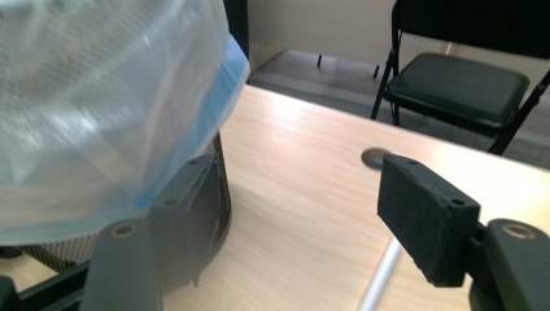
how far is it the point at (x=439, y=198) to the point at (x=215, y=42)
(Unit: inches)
6 inches
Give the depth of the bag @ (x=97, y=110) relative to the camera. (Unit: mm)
130 millimeters
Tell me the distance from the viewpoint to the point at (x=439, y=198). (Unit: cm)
7 centimeters
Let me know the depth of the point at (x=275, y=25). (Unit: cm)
175 centimeters
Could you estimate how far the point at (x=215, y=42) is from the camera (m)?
0.18 meters
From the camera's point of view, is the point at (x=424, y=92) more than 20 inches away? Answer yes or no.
yes
